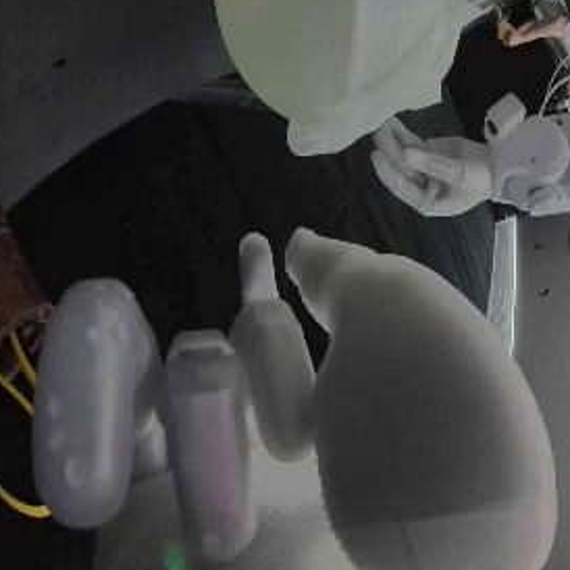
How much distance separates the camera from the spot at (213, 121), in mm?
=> It's 647 millimetres away.
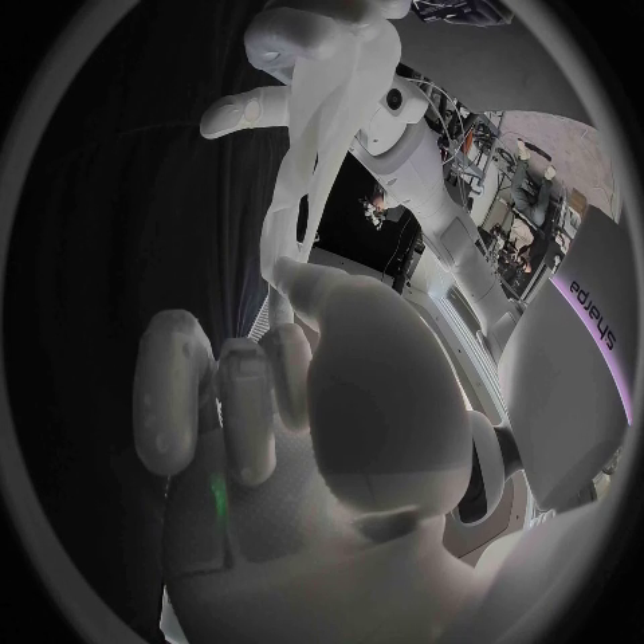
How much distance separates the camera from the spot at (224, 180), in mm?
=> It's 692 millimetres away.
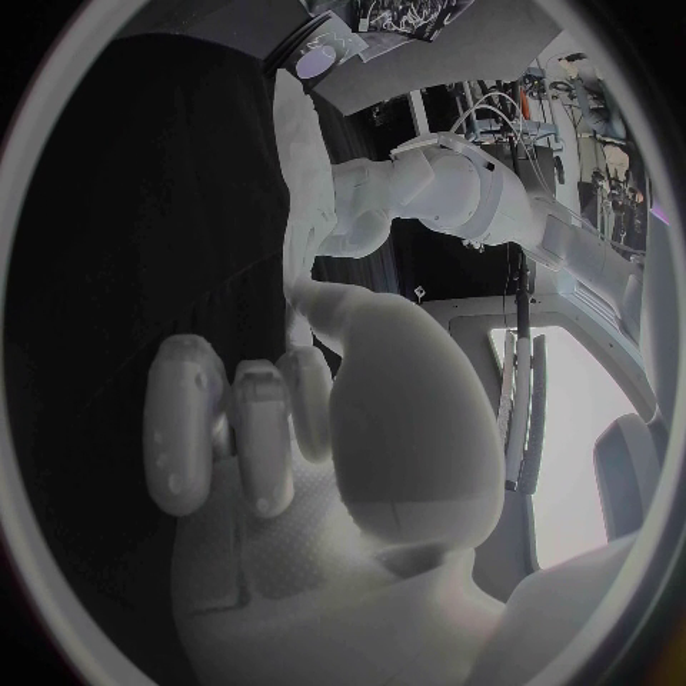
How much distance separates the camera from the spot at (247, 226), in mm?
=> It's 521 millimetres away.
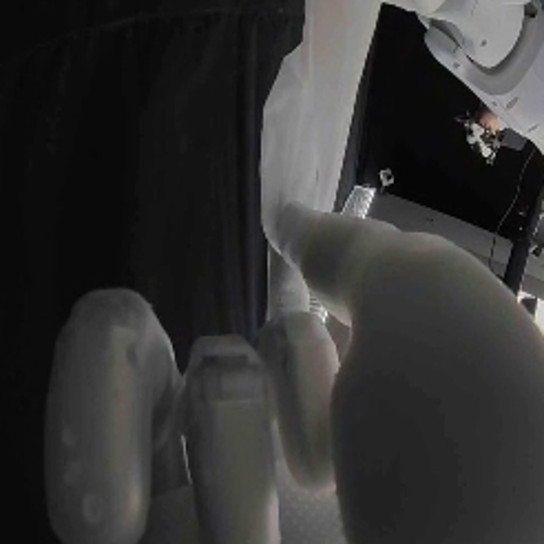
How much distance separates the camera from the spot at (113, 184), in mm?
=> It's 530 millimetres away.
